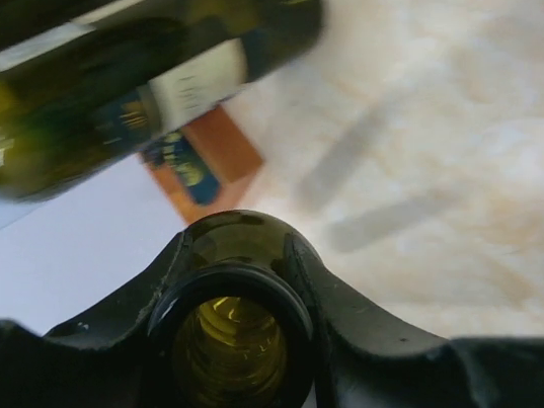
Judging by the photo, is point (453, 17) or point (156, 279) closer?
point (156, 279)

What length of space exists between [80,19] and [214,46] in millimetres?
66

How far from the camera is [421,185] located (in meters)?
0.282

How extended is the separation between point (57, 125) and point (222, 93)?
89mm

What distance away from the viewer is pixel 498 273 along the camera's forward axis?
273 millimetres

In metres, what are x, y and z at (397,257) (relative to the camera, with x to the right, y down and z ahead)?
(0.097, 0.042, 0.350)

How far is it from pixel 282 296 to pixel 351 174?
256 mm

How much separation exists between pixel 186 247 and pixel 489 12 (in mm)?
163

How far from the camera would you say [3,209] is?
0.297 meters

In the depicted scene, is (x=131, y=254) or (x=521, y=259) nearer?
(x=521, y=259)

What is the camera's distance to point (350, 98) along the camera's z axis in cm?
28.9

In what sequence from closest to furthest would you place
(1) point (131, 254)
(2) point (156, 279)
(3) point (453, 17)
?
(2) point (156, 279) → (3) point (453, 17) → (1) point (131, 254)

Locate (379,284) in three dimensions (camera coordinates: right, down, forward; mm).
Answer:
(93, 71, 395)

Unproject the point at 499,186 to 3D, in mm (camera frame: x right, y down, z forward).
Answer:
(119, -9, 237)

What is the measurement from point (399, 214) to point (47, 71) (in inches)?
9.46

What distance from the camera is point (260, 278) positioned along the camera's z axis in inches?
3.57

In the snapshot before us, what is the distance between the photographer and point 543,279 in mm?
249

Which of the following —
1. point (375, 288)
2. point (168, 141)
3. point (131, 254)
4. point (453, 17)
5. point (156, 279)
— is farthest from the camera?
point (131, 254)

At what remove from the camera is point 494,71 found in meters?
0.203

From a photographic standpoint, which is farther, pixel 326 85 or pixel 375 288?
pixel 375 288

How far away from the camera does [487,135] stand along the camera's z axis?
0.225 meters

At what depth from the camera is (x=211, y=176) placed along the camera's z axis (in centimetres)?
42.9

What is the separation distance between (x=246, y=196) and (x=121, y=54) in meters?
0.342
